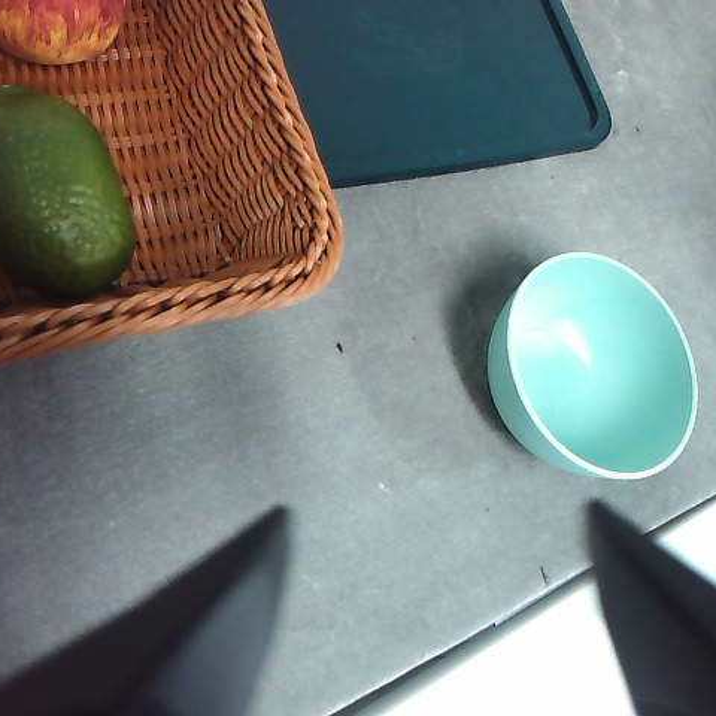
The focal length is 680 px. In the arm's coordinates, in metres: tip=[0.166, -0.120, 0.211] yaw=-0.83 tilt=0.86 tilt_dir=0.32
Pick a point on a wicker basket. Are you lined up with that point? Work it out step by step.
Wicker basket: at (258, 178)
Spot straight below the gripper: (246, 597)
Offset right in the image ≈ -0.023 m
Offset up in the image ≈ 0.172 m
Image right, in the arm's axes = (cos(yaw), sin(yaw)) = (cos(-0.83), sin(-0.83)) = (0.675, -0.738)
Image up, in the arm's axes = (-sin(yaw), cos(yaw)) = (0.738, 0.675)
Move = offset right * image right + offset up * image up = -0.023 * (0.675, -0.738) + 0.172 * (0.738, 0.675) = (0.111, 0.133) m
Target = tip + move = (0.166, -0.120) + (0.111, 0.133) = (0.277, 0.013) m
Length of the move = sqrt(0.111^2 + 0.133^2) = 0.173 m
Lined up (within 0.02 m)? 0.173 >= 0.02, so no
